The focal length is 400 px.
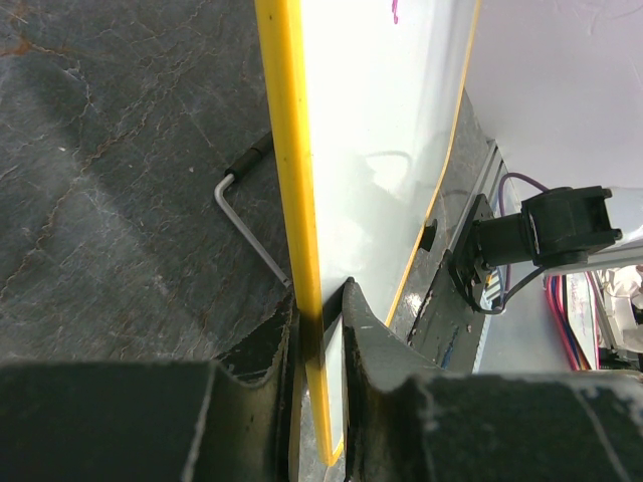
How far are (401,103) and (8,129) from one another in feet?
0.53

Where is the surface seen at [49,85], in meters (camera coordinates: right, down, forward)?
(-0.124, -0.070, 0.174)

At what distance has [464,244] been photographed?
0.48 meters

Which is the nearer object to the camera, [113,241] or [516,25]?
[113,241]

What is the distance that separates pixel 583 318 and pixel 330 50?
1026 millimetres

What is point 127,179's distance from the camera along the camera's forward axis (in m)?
0.19

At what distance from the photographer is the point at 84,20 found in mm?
193

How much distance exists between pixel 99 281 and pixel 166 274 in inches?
1.23

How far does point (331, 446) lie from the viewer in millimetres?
188

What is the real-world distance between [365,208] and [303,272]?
5.1 cm

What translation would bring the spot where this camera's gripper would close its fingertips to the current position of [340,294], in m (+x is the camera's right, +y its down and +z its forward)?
(0.007, -0.001, -0.009)

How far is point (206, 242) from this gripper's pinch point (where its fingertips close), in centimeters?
9.8

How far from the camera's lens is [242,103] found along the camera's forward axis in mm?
264

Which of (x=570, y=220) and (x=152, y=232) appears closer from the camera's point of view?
(x=152, y=232)

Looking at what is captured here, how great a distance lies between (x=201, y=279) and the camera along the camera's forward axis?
0.21m

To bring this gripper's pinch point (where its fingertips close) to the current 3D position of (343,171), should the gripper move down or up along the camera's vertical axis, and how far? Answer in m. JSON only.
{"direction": "up", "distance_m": 0.039}

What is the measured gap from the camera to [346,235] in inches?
5.11

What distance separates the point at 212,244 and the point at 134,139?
6.8cm

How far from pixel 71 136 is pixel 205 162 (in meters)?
0.07

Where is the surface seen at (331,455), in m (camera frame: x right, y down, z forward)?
(0.002, 0.106, 0.195)

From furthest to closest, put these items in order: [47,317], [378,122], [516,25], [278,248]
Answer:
[516,25] > [278,248] > [47,317] > [378,122]

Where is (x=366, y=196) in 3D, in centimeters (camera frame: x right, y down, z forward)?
(1.4, -1.7, 14.4)

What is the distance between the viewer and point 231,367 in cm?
7.7

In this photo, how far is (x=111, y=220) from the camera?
18.3cm

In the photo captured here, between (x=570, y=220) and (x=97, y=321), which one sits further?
(x=570, y=220)

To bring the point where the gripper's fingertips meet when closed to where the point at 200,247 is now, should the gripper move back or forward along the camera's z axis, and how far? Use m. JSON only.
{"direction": "forward", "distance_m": 0.067}

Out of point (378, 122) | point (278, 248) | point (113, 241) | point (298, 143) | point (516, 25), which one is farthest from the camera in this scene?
point (516, 25)
